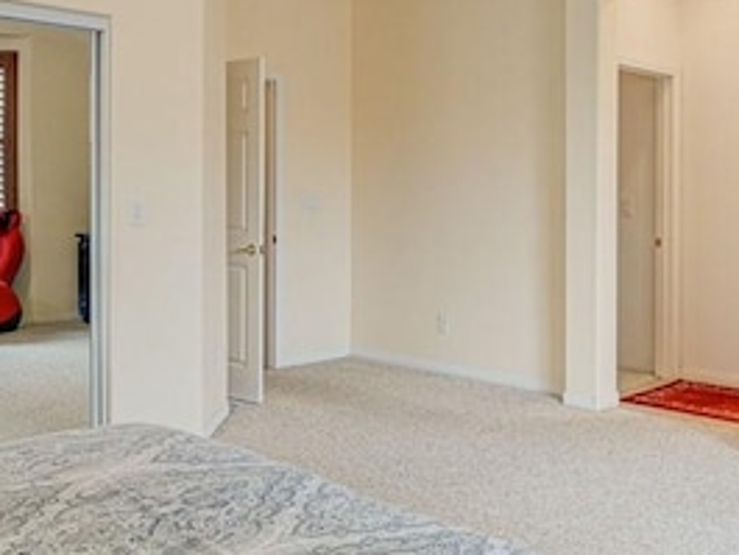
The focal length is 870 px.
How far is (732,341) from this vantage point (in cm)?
597

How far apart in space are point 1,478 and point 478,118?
453 centimetres

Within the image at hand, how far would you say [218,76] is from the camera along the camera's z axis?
485cm

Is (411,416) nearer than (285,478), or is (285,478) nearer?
(285,478)

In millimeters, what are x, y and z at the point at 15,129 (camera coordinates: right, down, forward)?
(-1646, -704, 4167)

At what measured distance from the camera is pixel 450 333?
6.31m

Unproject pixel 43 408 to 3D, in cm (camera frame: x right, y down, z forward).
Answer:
(-154, 61, 433)

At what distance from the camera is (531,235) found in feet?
18.9

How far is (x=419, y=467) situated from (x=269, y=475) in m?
2.19

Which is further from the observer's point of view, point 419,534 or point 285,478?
point 285,478

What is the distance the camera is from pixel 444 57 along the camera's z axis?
619 cm

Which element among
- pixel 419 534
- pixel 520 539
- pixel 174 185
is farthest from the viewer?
pixel 174 185

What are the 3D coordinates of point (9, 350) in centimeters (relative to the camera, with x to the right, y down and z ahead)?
(-168, 33, 427)

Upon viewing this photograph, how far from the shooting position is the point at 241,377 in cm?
569

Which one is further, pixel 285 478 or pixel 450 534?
pixel 285 478

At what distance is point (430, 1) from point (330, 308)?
249 cm

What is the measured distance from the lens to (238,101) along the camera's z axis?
18.7ft

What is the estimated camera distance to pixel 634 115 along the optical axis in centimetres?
635

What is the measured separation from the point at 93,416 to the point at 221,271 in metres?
1.06

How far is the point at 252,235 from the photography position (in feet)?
18.8

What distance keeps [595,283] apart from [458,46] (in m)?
2.07

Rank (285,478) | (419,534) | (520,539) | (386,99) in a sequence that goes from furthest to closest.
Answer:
1. (386,99)
2. (520,539)
3. (285,478)
4. (419,534)

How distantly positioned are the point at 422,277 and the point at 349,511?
4.65 metres
